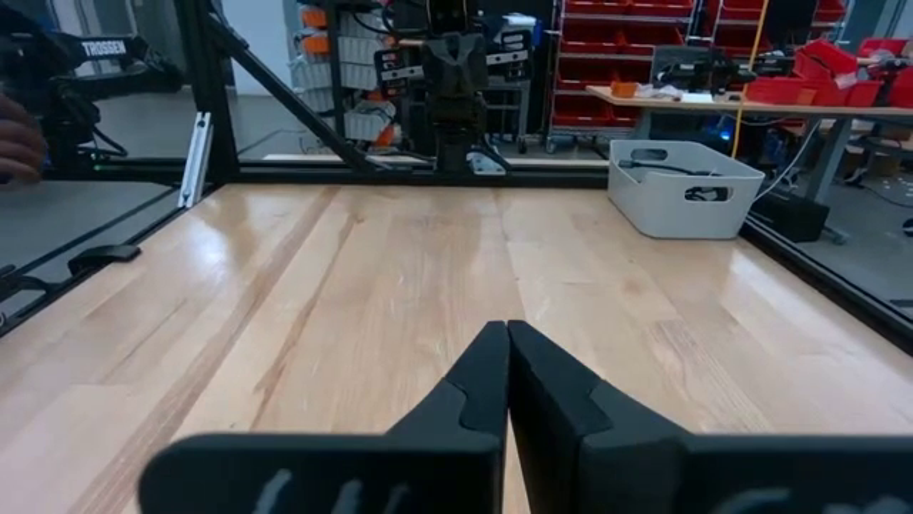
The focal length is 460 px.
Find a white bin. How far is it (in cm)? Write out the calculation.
Pixel: (648, 190)
Edges: (609, 188), (756, 191)
Span in the image = √((756 − 609)² + (191 − 188)²) = 147 px
Physical span ≈ 18.2 cm
Depth = focal length × physical span ÷ span in the image = 460 × 18.2 ÷ 147 = 57.0 cm
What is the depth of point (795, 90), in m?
2.371
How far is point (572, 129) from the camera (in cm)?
447.0
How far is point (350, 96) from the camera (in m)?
2.601
